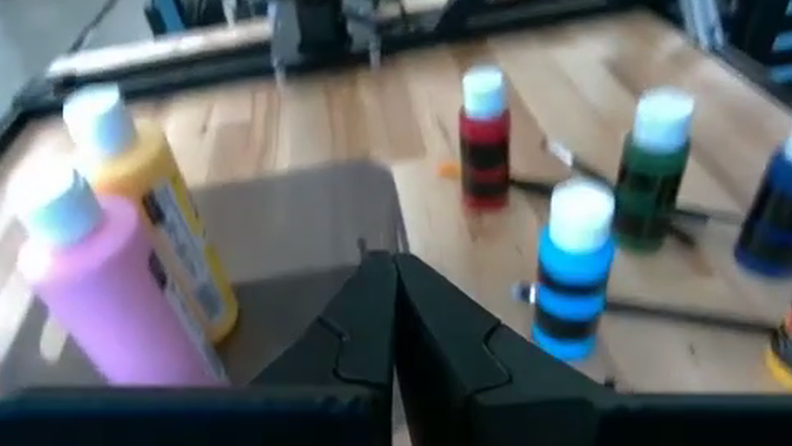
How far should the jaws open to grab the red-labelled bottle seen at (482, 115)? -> It measures about 1.2 inches.
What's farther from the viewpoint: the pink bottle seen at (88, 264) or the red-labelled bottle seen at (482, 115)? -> Looks like the red-labelled bottle.
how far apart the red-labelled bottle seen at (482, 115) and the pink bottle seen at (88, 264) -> 9.8 inches
